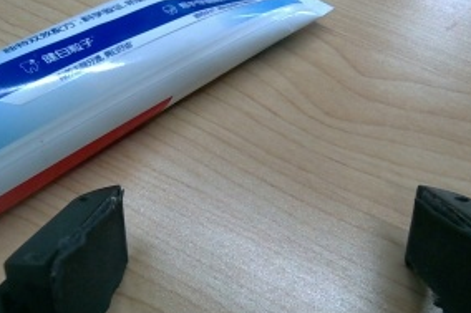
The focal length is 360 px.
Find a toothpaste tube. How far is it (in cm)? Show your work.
Location: (48, 78)
Endpoints: (38, 33), (107, 144)
Span in the image = sqrt((107 - 38)**2 + (144 - 33)**2) = 131 px
True span ~ 3.7 cm
Depth = focal length * true span / span in the image = 360 * 3.7 / 131 = 10.2 cm
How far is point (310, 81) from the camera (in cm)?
13.6
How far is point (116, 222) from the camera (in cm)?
8.4
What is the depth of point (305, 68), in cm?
14.0
